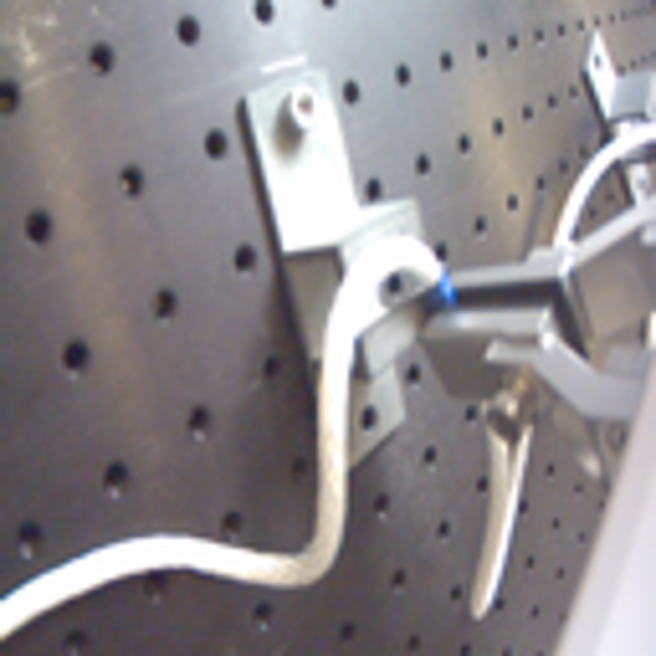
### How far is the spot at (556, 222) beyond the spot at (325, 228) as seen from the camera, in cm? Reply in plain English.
Around 9 centimetres, I think.

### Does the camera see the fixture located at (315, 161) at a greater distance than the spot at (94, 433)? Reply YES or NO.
YES

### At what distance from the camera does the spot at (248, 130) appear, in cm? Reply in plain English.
About 14 centimetres from the camera.

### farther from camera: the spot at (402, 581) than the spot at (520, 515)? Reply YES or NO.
NO

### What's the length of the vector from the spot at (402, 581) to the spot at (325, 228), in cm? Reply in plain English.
~10 centimetres

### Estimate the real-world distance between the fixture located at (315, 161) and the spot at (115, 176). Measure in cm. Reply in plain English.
Close to 6 centimetres.

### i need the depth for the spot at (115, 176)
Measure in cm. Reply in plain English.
Its depth is about 12 centimetres.

